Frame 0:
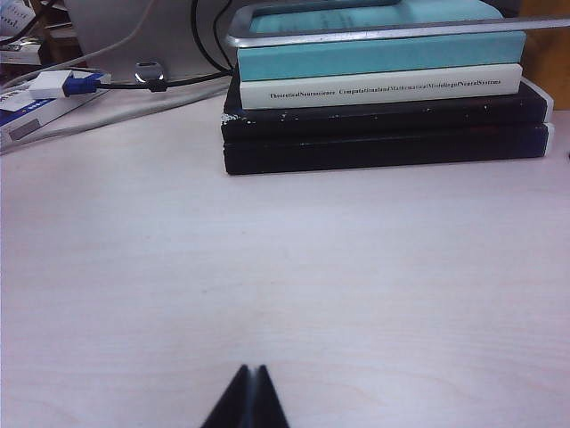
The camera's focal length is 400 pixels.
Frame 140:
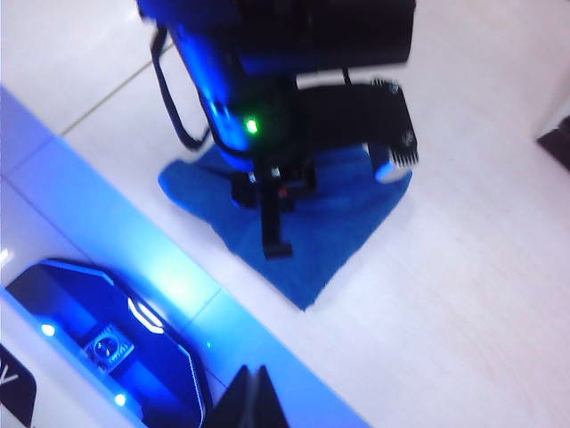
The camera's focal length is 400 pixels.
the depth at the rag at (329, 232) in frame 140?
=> 34.9 centimetres
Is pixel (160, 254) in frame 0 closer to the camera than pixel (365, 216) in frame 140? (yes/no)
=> yes
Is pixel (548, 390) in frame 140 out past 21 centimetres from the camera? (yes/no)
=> yes
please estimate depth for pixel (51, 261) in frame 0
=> 30.0 centimetres
